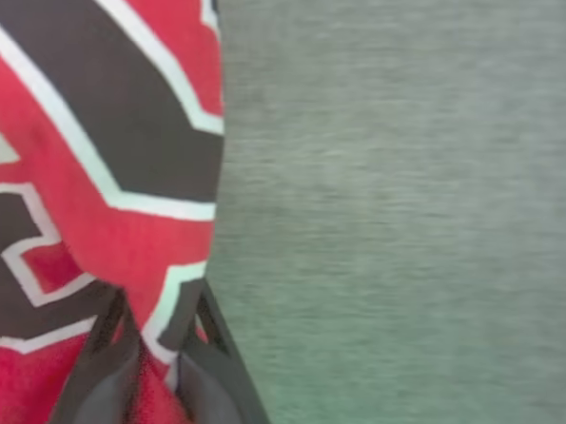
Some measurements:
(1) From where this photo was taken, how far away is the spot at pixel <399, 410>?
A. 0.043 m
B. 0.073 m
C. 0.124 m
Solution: C
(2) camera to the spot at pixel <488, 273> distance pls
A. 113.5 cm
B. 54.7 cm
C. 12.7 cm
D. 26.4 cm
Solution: C
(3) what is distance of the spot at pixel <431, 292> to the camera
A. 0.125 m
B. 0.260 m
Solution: A
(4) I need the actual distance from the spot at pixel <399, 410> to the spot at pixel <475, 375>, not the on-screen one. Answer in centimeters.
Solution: 1.9 cm
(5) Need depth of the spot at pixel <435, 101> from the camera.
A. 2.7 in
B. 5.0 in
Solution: B
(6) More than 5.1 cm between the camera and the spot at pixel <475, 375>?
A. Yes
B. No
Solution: A
